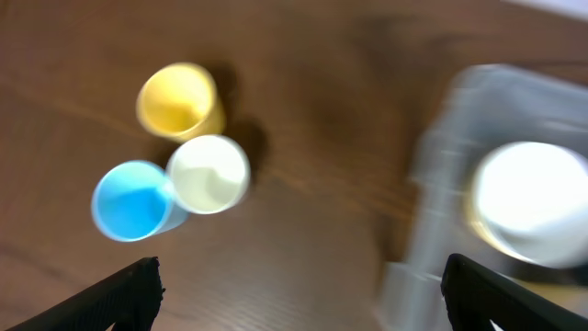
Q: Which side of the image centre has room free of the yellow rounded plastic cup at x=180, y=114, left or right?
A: right
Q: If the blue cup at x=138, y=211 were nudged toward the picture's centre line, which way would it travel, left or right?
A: right
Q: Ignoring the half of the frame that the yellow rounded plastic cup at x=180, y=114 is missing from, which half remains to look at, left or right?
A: left
